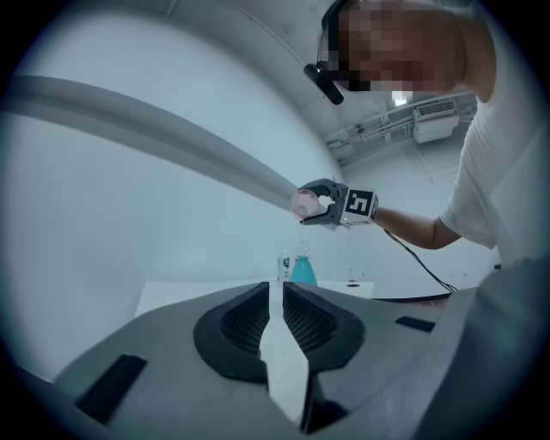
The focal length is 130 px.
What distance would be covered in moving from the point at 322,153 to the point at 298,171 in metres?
1.16

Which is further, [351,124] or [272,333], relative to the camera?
[351,124]

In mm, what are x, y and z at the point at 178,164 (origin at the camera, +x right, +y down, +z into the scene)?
(-524, -297, 569)

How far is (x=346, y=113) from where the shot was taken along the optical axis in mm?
1717

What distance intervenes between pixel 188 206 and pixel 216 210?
0.15 metres

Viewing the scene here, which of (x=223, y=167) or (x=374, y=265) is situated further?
(x=374, y=265)

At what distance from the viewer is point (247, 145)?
0.75 metres

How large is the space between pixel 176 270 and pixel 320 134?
2832 mm

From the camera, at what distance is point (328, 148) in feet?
7.88

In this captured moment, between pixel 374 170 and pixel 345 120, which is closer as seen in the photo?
pixel 345 120

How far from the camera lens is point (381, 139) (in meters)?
2.14

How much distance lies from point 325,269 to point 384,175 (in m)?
2.35

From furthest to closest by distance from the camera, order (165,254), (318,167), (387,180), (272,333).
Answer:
(387,180), (318,167), (165,254), (272,333)

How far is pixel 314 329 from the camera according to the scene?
0.222 feet

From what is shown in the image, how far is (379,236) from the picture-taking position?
6.733ft

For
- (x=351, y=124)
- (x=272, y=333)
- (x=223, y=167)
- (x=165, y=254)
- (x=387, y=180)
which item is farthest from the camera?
(x=387, y=180)

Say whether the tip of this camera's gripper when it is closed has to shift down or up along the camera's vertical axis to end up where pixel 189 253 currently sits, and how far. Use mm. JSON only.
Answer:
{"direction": "down", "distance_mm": 107}

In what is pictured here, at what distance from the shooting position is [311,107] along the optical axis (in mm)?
1607

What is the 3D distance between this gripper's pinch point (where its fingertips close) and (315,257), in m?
1.43

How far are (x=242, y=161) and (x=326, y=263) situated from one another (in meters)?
1.55

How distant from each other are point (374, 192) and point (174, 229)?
74.5cm

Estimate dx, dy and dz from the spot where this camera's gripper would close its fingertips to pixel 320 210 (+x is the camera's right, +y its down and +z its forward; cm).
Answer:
(11.0, -7.7, 22.3)

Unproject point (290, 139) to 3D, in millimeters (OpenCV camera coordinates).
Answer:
(140, -818, 1196)

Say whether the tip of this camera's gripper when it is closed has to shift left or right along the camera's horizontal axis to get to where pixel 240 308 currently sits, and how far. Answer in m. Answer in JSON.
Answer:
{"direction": "left", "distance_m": 0.031}

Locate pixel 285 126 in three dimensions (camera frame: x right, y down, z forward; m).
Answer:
(0.100, -0.984, 1.198)

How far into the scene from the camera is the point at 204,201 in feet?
2.15

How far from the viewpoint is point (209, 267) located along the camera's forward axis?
0.60 meters
